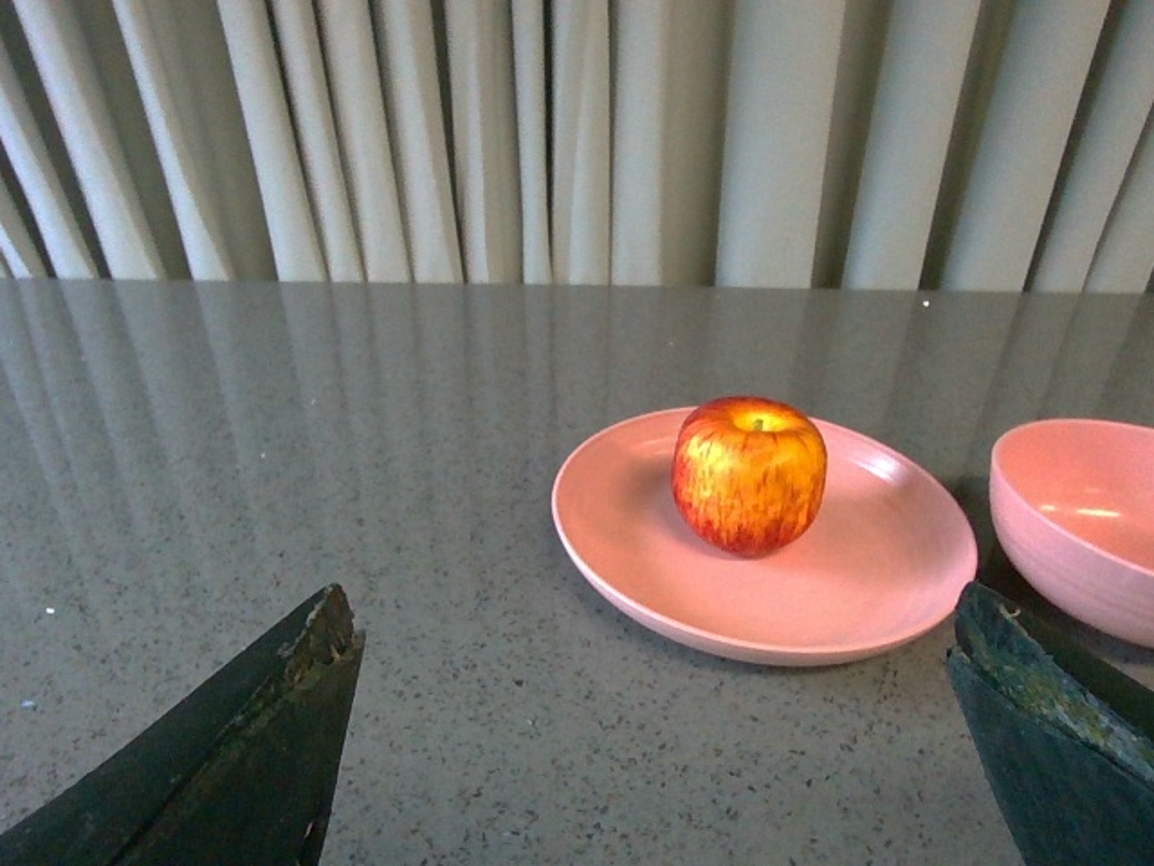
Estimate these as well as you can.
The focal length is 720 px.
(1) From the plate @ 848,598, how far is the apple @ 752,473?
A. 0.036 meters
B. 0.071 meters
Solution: B. 0.071 meters
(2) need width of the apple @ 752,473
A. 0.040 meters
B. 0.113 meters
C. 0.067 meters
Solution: C. 0.067 meters
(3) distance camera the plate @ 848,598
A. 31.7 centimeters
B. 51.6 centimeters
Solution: A. 31.7 centimeters
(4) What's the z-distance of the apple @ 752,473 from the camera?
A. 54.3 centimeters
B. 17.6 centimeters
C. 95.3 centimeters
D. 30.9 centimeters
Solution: D. 30.9 centimeters
